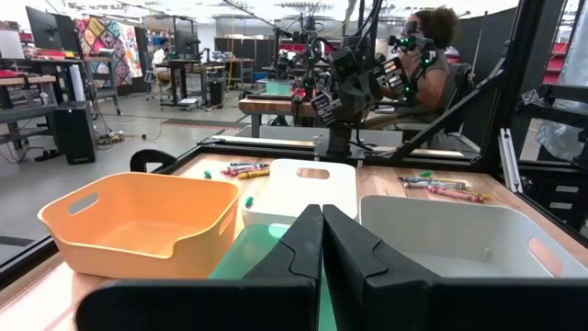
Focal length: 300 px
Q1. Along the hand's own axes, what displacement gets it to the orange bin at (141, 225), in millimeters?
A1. left by 243, down by 179, forward by 292

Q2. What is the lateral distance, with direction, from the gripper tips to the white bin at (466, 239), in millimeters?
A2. right by 216

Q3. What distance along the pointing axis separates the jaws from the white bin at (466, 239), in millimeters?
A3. 242

